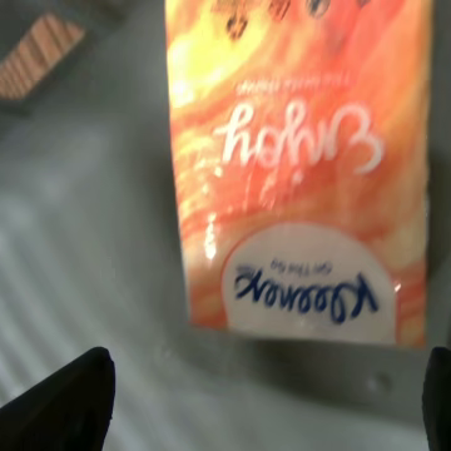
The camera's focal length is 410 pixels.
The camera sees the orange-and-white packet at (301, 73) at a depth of 3 inches.
